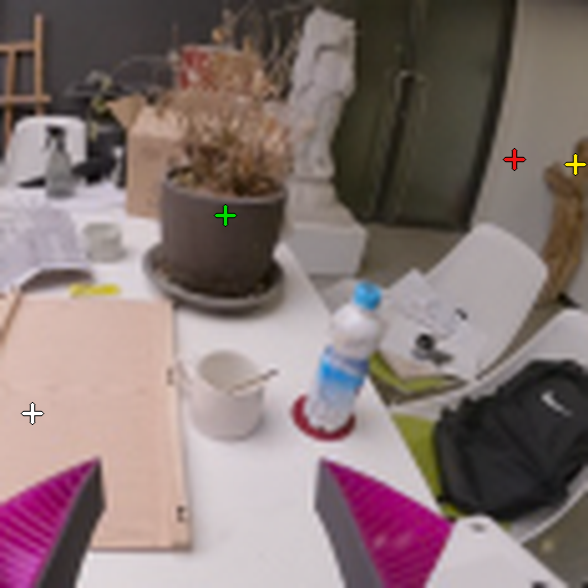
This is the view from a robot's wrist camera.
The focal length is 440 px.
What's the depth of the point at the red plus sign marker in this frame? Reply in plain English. In camera coordinates, the point at the red plus sign marker has a depth of 353.8 cm.
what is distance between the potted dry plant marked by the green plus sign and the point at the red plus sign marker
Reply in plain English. The vector from the potted dry plant marked by the green plus sign to the point at the red plus sign marker has a length of 373.6 cm.
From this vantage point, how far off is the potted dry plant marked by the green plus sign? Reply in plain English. The range from the camera to the potted dry plant marked by the green plus sign is 69.0 cm.
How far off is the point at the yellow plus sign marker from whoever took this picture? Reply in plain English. In this image, the depth of the point at the yellow plus sign marker is roughly 272.5 cm.
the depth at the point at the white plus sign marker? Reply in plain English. The distance between the lens and the point at the white plus sign marker is 47.1 cm.
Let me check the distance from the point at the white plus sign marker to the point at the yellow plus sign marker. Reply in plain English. The distance from the point at the white plus sign marker to the point at the yellow plus sign marker is 355.6 cm.
